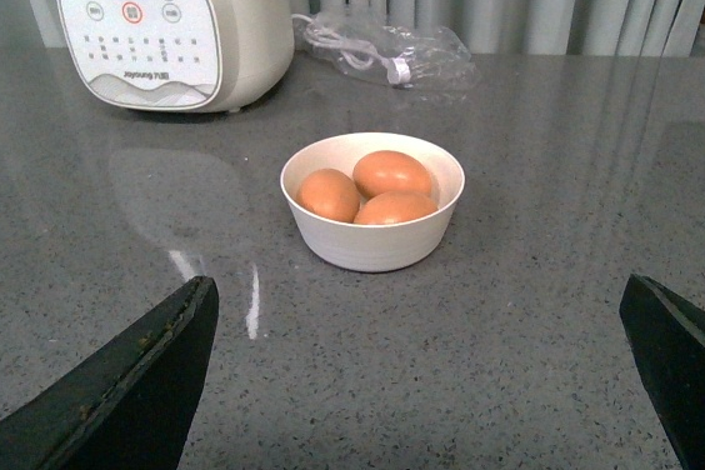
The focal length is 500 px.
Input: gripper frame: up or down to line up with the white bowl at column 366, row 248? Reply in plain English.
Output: In the gripper's own frame, the vertical direction toward the white bowl at column 366, row 248 is down.
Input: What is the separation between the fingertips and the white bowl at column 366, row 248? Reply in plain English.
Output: The gap between the jaw tips and the white bowl is about 0.195 meters.
